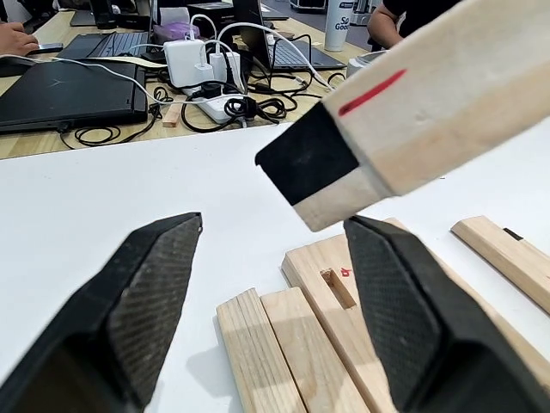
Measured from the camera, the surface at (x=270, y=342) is 19 centimeters away.
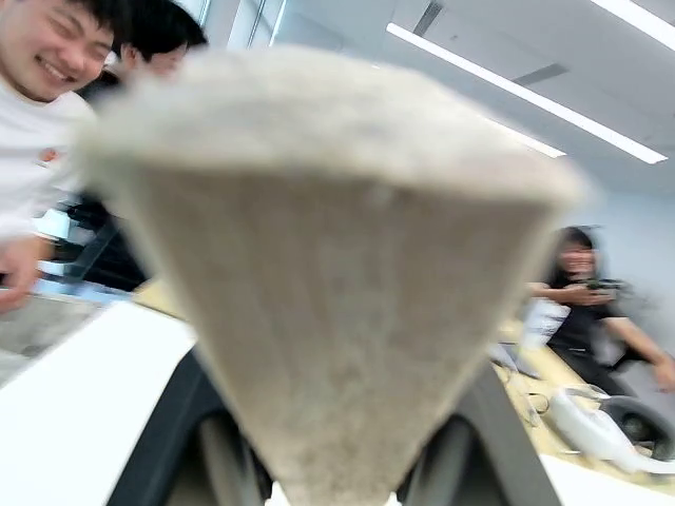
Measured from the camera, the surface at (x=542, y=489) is 5 centimeters away.
